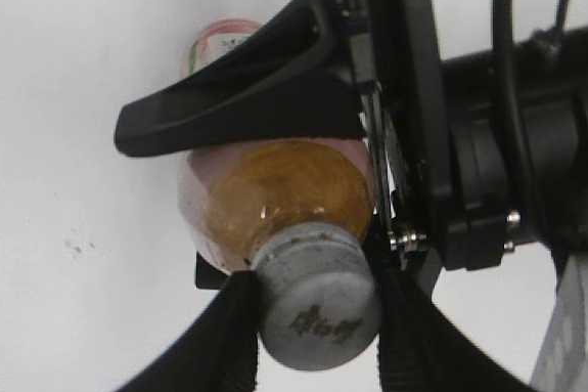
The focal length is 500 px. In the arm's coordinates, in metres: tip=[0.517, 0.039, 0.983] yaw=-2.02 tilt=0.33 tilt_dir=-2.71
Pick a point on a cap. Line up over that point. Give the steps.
Cap: at (315, 307)
Spot straight below the gripper: (321, 311)
Error right in the picture ~ -0.004 m
Error up in the picture ~ 0.013 m
Picture right, in the arm's axes = (cos(yaw), sin(yaw)) = (cos(-2.02), sin(-2.02)) = (-0.434, -0.901)
Picture up, in the arm's axes = (-sin(yaw), cos(yaw)) = (0.901, -0.434)
Move = error right * picture right + error up * picture up = -0.004 * (-0.434, -0.901) + 0.013 * (0.901, -0.434) = (0.013, -0.002) m
New position = tip + move = (0.517, 0.039) + (0.013, -0.002) = (0.530, 0.037) m
Length of the move = sqrt(0.013**2 + (-0.002)**2) = 0.013 m
Lined up to begin with (within 0.02 m)? 0.013 < 0.02, so yes
